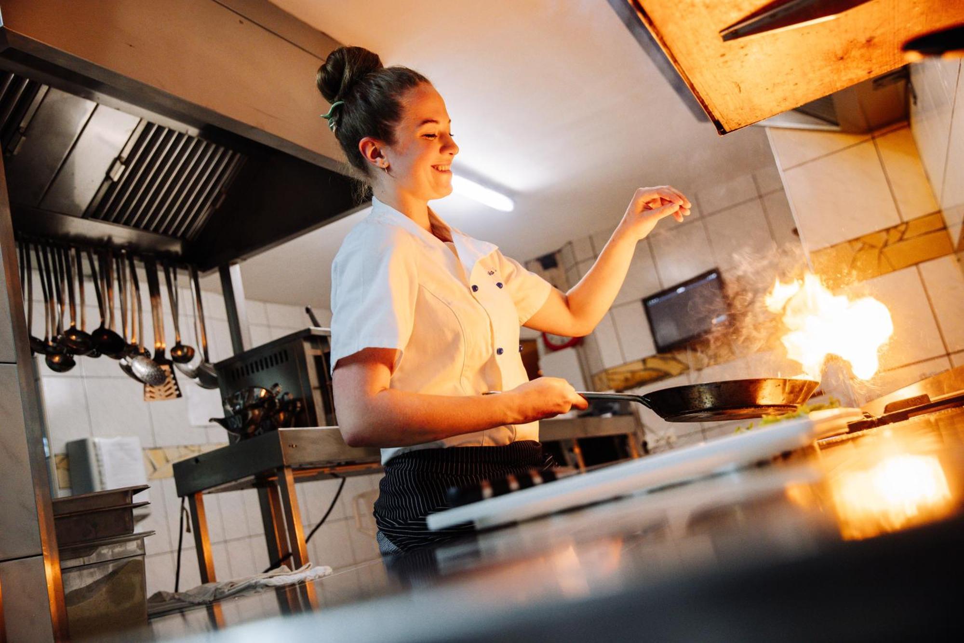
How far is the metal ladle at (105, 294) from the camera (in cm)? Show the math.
Opposite edges: (98, 251), (115, 359)
True size ≈ 30.8 cm
Size in the image = sqrt((115 - 98)^2 + (359 - 251)^2) = 109 px
Focal length ≈ 770 px
Depth = focal length * true size / size in the image = 770 * 30.8 / 109 = 217.6 cm
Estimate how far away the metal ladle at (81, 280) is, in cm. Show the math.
Opposite edges: (75, 251), (95, 357)
True size ≈ 29.7 cm
Size in the image = sqrt((95 - 75)^2 + (357 - 251)^2) = 108 px
Depth = focal length * true size / size in the image = 770 * 29.7 / 108 = 211.8 cm
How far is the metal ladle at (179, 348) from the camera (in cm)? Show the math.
Opposite edges: (167, 263), (182, 364)
True size ≈ 31.8 cm
Size in the image = sqrt((182 - 167)^2 + (364 - 263)^2) = 102 px
Depth = focal length * true size / size in the image = 770 * 31.8 / 102 = 240.1 cm
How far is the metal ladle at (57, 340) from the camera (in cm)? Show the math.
Opposite edges: (60, 250), (60, 373)
True size ≈ 33.9 cm
Size in the image = 373 - 250 = 123 px
Depth = focal length * true size / size in the image = 770 * 33.9 / 123 = 212.2 cm
